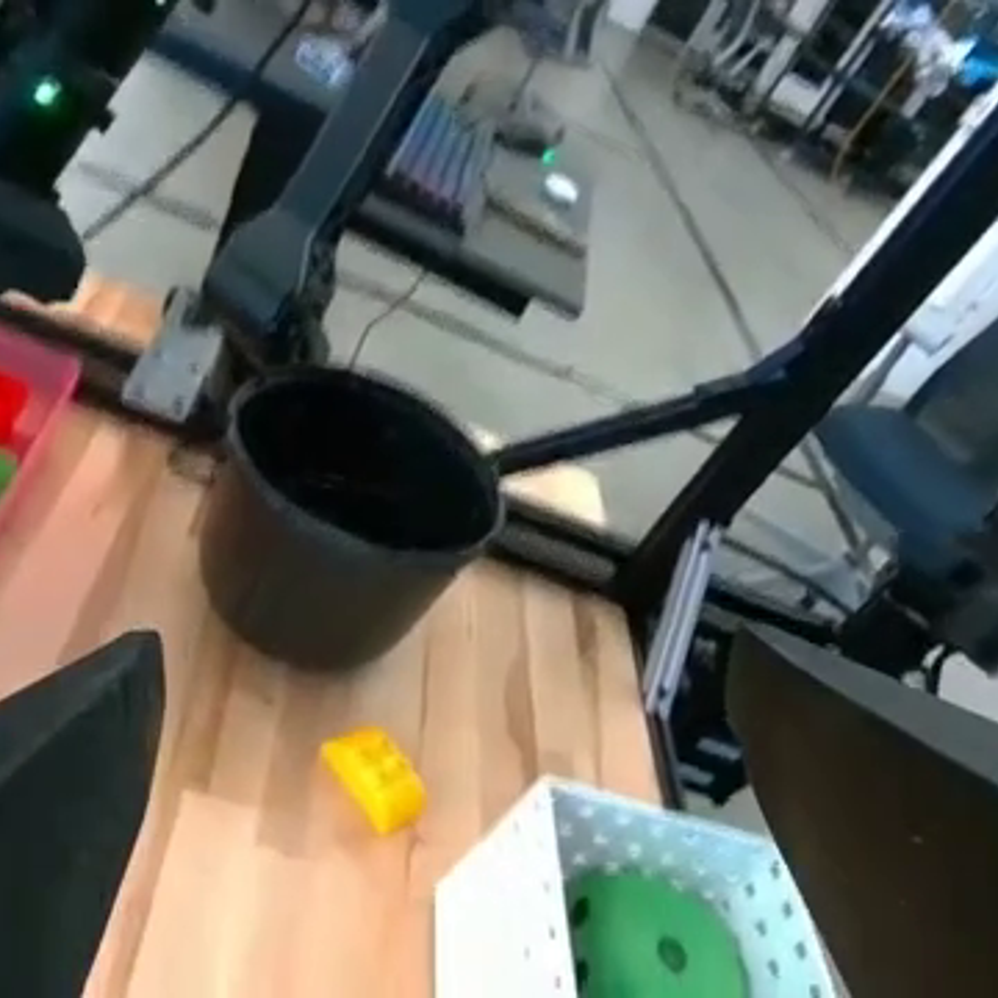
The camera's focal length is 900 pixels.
How much reach is still needed along the approach axis to get level with the white perforated plastic tray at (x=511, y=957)?
Approximately 20.5 cm
Please say if the white perforated plastic tray is on the left or right of the tool.
Right
For the gripper to line up with the white perforated plastic tray, what vertical move in the gripper frame is needed?
26.4 cm down
